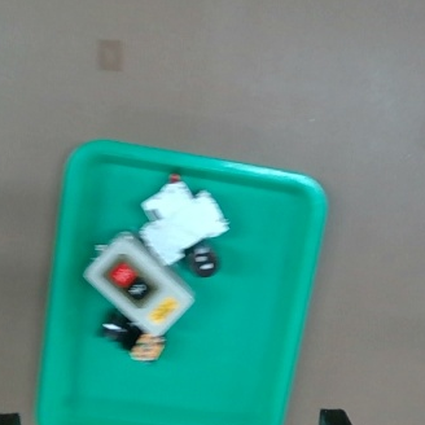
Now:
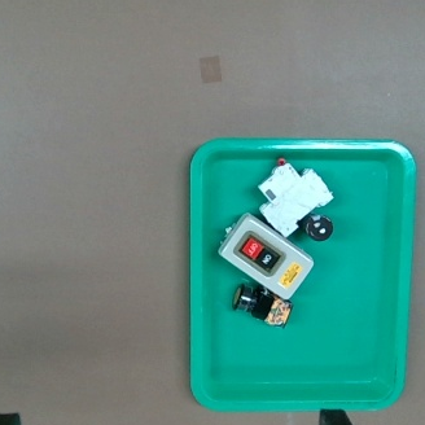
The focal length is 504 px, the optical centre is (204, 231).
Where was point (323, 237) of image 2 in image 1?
[207, 273]
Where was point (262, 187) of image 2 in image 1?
[147, 204]
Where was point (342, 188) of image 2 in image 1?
[242, 218]
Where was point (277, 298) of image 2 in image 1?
[147, 333]
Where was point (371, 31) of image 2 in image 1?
[302, 44]
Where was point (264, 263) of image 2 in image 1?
[133, 294]
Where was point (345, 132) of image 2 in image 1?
[255, 155]
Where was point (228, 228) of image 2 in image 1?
[101, 246]
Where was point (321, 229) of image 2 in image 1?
[207, 265]
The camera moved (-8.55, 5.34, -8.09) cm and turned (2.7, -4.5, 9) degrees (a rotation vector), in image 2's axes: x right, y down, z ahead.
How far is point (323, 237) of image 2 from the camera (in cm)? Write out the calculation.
Same point in image 1: (207, 273)
Lens distortion: small
Without the rotation = (207, 273) rotated by (-2.7, 4.5, -9) degrees = (255, 293)
Shift in x = 255 - 323 = -68 px
Pixels from centre = 255 - 204 = 51 px
Depth = (focal length · move right - pixels from centre · move ahead) / shift = (504 · (-8.55) - 51 · (-8.09)) / (-68) = (-4309.2 - (-412.59)) / (-68) = -3896.61 / (-68) = 57.3 cm
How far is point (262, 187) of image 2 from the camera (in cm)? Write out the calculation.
Same point in image 1: (147, 204)
Lens distortion: small
Without the rotation = (147, 204) rotated by (-2.7, 4.5, -9) degrees = (185, 234)
Shift in x = 185 - 262 = -77 px
Pixels from centre = 185 - 204 = -19 px
Depth = (focal length · move right - pixels from centre · move ahead) / shift = (504 · (-8.55) - (-19) · (-8.09)) / (-77) = (-4309.2 - 153.71) / (-77) = -4462.91 / (-77) = 58.0 cm
